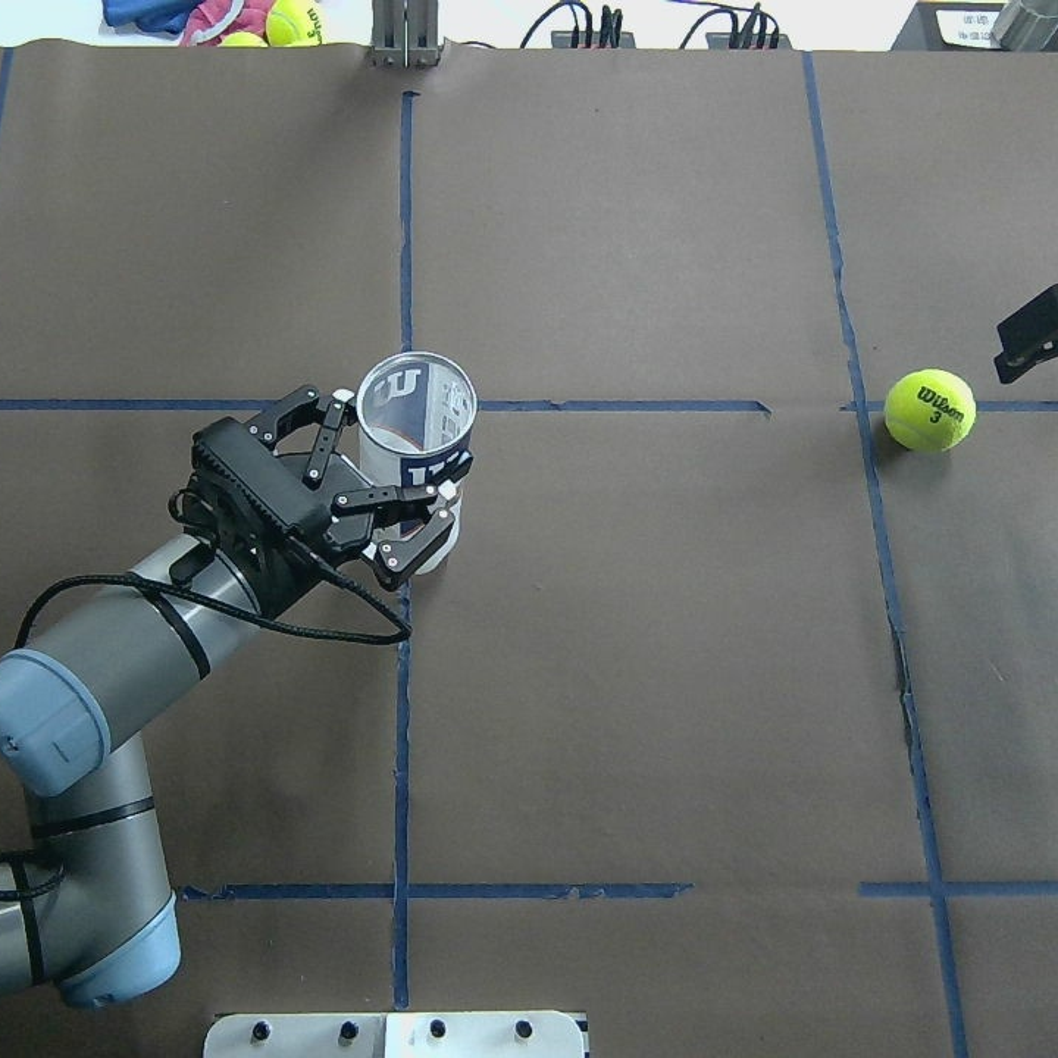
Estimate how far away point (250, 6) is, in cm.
115.6
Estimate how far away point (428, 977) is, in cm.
73.5
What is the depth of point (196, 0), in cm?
116.7
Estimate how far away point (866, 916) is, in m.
0.75
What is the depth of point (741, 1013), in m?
0.73
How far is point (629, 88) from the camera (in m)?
1.02
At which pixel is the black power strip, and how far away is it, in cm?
(566, 27), 114.3 cm
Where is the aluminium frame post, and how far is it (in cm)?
(404, 33), 99.1 cm
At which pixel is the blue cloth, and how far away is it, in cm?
(169, 16), 117.3 cm
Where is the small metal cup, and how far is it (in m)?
(1019, 19), 1.074 m
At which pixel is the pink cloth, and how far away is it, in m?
(203, 18), 1.167 m
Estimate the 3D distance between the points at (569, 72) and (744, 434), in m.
0.42
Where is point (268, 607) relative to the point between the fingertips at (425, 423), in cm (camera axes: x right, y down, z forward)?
-9.0, 11.6, -9.7
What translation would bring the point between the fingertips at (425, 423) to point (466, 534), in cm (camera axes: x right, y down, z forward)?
3.4, 7.5, 16.5
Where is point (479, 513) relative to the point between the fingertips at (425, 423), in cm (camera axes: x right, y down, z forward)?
4.5, 5.8, 17.1
